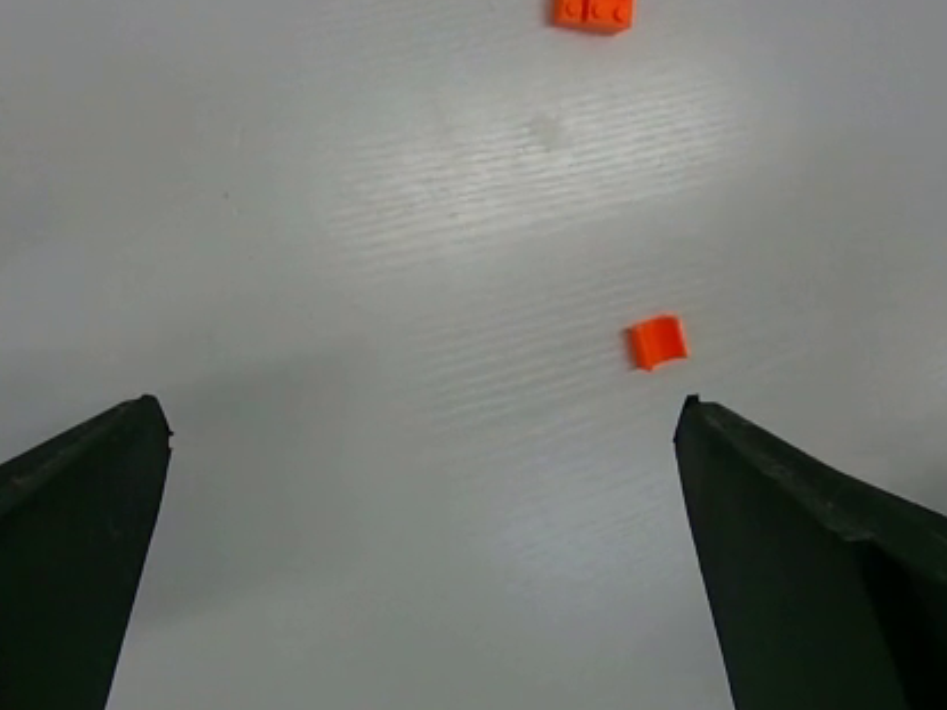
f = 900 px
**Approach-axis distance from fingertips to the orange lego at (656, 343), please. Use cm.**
Approximately 11.3 cm.

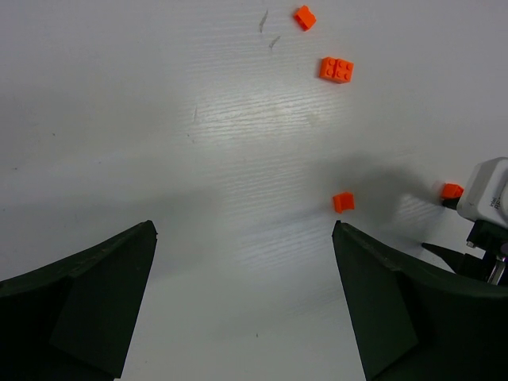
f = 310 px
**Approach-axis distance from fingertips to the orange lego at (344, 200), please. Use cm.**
Approximately 9.8 cm.

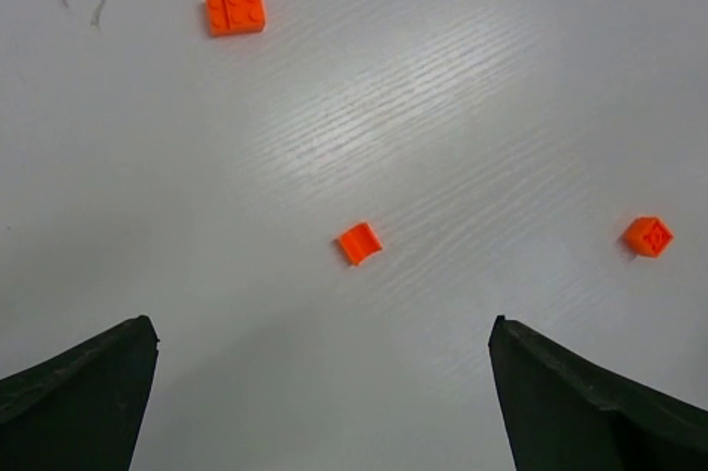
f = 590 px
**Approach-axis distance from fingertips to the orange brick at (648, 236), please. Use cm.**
Approximately 12.8 cm.

